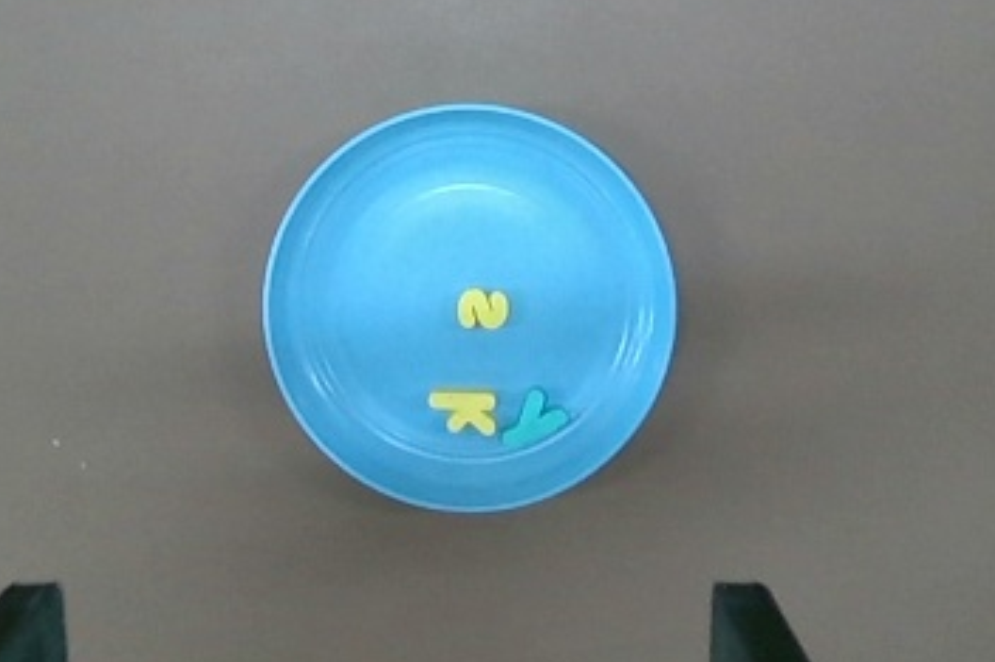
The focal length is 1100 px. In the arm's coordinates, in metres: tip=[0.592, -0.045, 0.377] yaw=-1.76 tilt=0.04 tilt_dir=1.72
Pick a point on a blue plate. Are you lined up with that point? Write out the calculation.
Blue plate: pixel (467, 281)
Going straight down, the gripper lands at: (467, 243)
Gap right in the picture ≈ 0.000 m
Gap up in the picture ≈ -0.019 m
Picture right, in the arm's axes = (cos(yaw), sin(yaw)) = (cos(-1.76), sin(-1.76)) = (-0.188, -0.982)
Picture up, in the arm's axes = (-sin(yaw), cos(yaw)) = (0.982, -0.188)
Move = gap right × picture right + gap up × picture up = 0.000 × (-0.188, -0.982) + (-0.019) × (0.982, -0.188) = (-0.019, 0.004) m
Target = tip + move = (0.592, -0.045) + (-0.019, 0.004) = (0.573, -0.041) m
Length of the move = √((-0.019)² + 0.004²) = 0.019 m
Lined up (within 0.02 m)? 0.019 < 0.02, so yes
